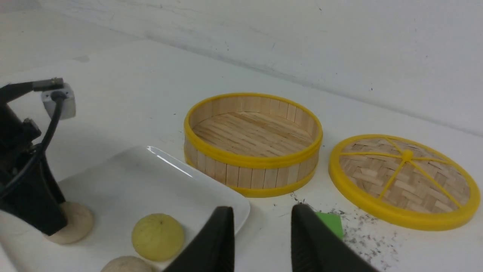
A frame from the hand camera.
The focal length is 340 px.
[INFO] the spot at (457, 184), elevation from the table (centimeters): 2.4
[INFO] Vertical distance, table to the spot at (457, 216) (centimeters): 1.7
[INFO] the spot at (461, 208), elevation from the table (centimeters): 1.9
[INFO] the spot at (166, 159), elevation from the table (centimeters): 1.7
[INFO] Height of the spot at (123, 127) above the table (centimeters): 0.0
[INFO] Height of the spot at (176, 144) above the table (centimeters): 0.0
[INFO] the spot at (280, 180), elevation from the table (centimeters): 2.8
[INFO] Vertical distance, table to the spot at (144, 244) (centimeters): 3.6
